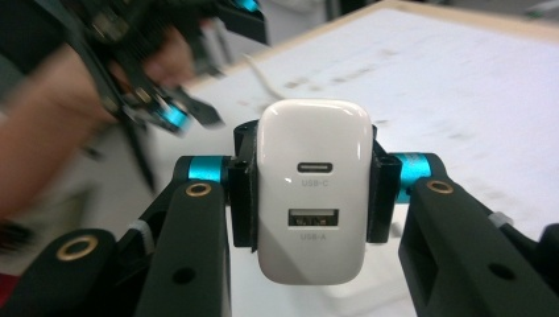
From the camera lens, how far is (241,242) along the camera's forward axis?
0.094 metres

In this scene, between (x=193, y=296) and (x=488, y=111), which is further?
(x=488, y=111)

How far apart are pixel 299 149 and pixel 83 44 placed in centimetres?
18.0

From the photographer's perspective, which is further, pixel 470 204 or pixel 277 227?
pixel 277 227

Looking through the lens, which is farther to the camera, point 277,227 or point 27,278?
point 277,227

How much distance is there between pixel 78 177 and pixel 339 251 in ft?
7.253

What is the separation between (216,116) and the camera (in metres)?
0.183

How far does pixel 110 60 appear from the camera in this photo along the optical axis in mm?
197

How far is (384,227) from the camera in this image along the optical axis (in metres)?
0.093

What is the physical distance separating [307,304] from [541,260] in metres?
0.163

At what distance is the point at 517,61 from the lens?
1.115 feet

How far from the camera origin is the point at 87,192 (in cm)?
170.6

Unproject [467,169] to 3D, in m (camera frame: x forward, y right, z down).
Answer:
(0.245, 0.162, 0.010)

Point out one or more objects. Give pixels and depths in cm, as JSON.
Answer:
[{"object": "white USB charger", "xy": [314, 192], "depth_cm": 9.0}]

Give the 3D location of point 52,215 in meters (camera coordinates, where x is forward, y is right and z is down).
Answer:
(1.616, -1.291, 0.329)

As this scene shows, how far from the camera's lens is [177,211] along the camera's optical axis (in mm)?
67

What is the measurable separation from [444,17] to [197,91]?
1.465 ft

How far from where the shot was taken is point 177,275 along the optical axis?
0.051 m
